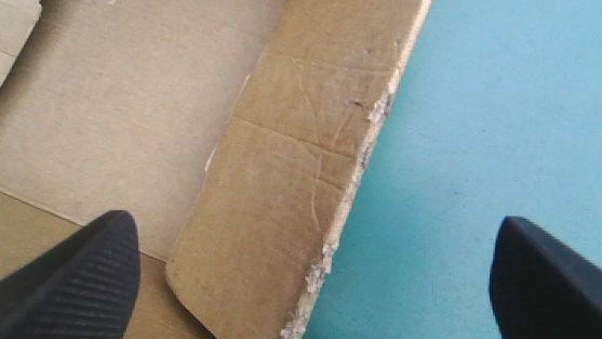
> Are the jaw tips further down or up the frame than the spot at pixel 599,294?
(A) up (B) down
A
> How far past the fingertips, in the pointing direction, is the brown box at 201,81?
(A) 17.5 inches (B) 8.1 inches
B
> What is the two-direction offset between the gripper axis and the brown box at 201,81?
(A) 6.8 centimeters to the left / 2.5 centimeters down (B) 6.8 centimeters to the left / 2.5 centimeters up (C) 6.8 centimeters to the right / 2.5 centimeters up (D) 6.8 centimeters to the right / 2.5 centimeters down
A
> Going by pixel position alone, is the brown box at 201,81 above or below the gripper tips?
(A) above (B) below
A
